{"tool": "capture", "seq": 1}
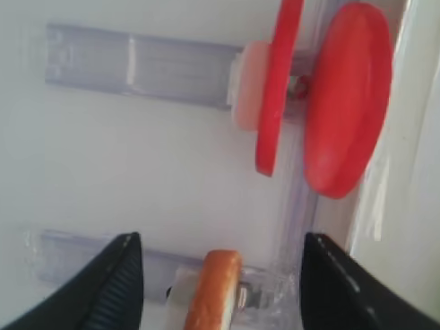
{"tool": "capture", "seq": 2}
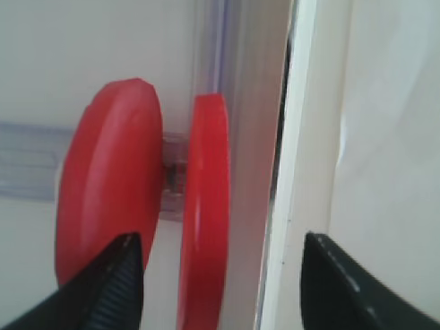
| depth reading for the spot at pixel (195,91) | 18 cm. |
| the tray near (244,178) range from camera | 19 cm. |
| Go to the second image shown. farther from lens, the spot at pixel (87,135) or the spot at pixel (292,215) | The spot at pixel (292,215). |
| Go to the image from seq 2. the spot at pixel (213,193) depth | 11 cm. |
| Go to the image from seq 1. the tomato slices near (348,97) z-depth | 16 cm. |
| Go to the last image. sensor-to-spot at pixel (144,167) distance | 15 cm. |
